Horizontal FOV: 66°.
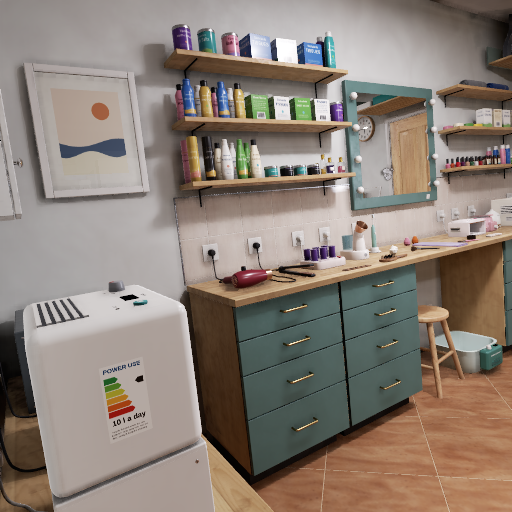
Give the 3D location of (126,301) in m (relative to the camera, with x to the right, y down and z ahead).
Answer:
(-0.213, 0.075, 0.644)

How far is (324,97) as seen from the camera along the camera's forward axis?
2306 mm

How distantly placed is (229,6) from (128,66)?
2.113ft

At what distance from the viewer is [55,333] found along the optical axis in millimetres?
510

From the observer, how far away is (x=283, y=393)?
1.650 meters

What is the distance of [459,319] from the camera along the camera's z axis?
113.06 inches

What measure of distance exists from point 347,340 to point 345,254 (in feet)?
1.746

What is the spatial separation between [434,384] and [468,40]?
2586mm

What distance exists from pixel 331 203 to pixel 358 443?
1314 millimetres

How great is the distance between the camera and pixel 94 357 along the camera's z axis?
53.0 centimetres

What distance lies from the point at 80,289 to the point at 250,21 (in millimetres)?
1579

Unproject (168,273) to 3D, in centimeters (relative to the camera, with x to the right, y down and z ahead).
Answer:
(-41.6, 8.3, 186.0)

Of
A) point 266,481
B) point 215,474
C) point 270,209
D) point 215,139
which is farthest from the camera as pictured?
point 270,209

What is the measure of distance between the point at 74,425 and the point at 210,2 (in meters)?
2.017

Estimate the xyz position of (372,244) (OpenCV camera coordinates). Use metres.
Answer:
(0.698, -0.069, 2.343)

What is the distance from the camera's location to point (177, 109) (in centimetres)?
178.8

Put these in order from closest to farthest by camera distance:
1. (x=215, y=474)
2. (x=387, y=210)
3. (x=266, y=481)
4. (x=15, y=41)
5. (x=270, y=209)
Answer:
(x=215, y=474) < (x=15, y=41) < (x=266, y=481) < (x=270, y=209) < (x=387, y=210)

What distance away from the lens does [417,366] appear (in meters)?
2.109

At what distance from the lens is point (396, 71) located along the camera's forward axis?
261.6 cm

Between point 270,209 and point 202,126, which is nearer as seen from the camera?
point 202,126

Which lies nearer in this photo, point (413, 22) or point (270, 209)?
point (270, 209)

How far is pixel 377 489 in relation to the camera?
1.581 metres

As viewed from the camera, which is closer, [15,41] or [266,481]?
[15,41]
